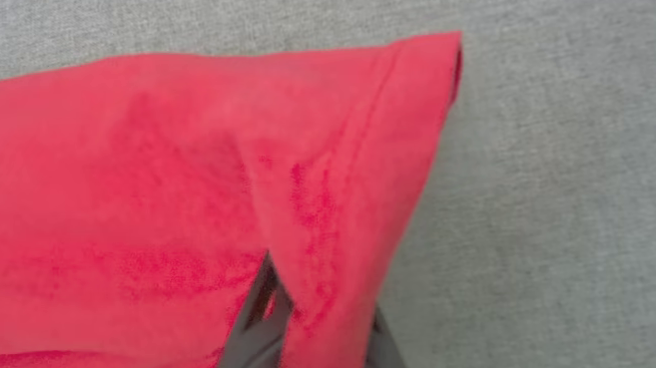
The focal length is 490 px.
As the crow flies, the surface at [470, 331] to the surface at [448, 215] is 3.9 centimeters.
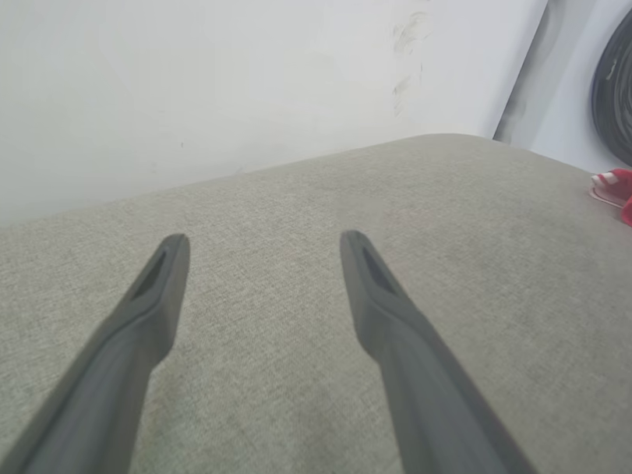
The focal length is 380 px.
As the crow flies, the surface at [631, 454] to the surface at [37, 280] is 27.9 centimeters.
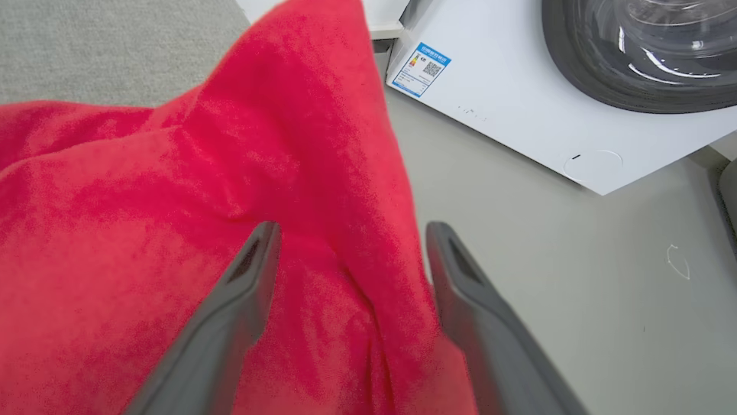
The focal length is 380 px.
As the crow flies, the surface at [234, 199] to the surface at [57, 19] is 12.6 centimeters.
